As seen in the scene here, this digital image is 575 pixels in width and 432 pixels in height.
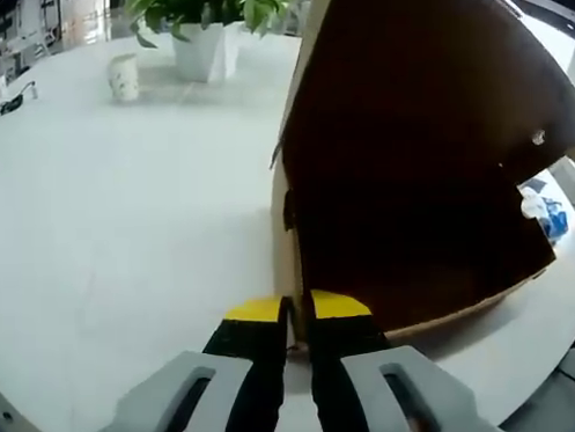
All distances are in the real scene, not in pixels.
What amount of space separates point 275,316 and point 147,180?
0.778 ft

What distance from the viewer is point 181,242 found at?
0.214 metres

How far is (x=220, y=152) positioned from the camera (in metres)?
0.298

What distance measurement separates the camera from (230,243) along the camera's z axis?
222 mm

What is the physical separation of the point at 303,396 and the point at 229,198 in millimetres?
201

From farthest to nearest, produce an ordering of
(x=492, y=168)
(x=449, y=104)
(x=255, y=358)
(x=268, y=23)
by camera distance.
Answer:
(x=268, y=23), (x=492, y=168), (x=449, y=104), (x=255, y=358)

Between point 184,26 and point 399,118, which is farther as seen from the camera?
point 184,26

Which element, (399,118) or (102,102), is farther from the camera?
(102,102)

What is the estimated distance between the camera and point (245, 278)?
0.204m

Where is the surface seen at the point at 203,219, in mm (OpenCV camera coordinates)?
(-83, 5, 233)

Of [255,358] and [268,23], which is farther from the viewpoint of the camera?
[268,23]

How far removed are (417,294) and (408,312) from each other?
0.021 metres

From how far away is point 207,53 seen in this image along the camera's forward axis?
0.375 meters

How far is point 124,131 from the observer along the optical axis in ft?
0.986

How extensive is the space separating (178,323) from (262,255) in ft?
0.316

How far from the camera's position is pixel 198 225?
22.9 centimetres

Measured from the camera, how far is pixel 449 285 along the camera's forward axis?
21.2 cm

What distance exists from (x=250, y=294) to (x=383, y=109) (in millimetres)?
182

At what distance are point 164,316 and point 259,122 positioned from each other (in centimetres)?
29.5

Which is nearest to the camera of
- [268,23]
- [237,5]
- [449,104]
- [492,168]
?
[449,104]

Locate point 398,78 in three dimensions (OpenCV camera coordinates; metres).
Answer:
(0.079, -0.095, 0.140)

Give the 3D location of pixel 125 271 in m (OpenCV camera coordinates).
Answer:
(-0.146, 0.055, 0.184)

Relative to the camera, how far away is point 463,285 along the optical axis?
0.693ft
